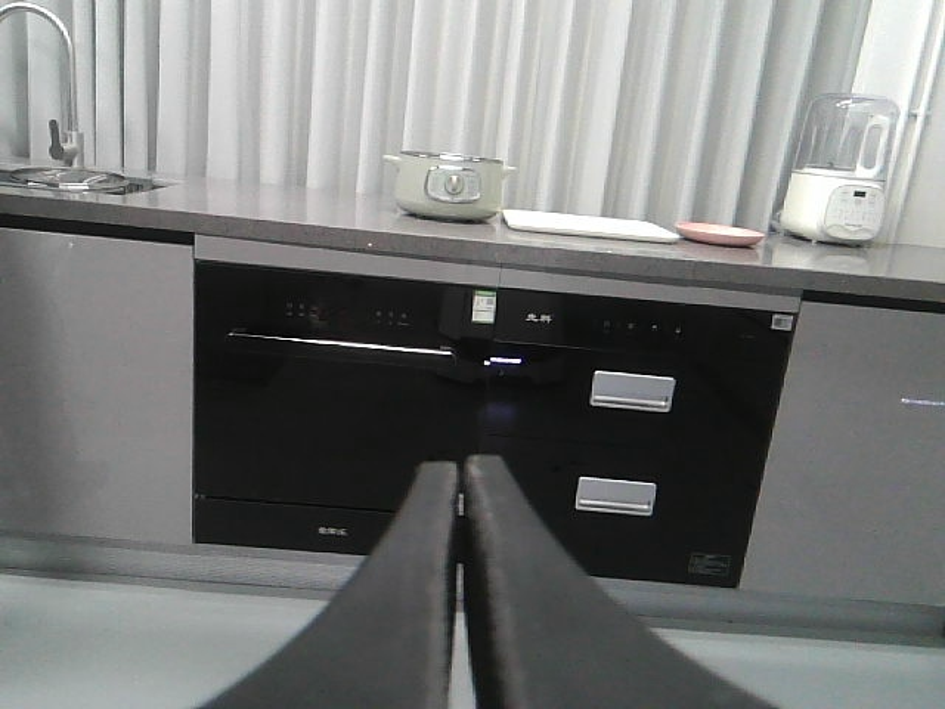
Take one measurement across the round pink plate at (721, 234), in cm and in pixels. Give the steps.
Real size ≈ 18.4 cm
Edges: (676, 229), (761, 240)
Apparent size = √((761 − 676)² + (240 − 229)²) = 86 px
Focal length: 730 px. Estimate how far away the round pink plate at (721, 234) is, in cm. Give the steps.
Depth = focal length × real size / apparent size = 730 × 18.4 / 86 = 156.2 cm
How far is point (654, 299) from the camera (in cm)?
143.9
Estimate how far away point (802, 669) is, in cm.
154.9
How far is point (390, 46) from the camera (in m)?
1.954
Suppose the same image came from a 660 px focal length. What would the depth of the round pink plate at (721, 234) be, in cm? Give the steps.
Depth = focal length × real size / apparent size = 660 × 18.4 / 86 = 141.2 cm
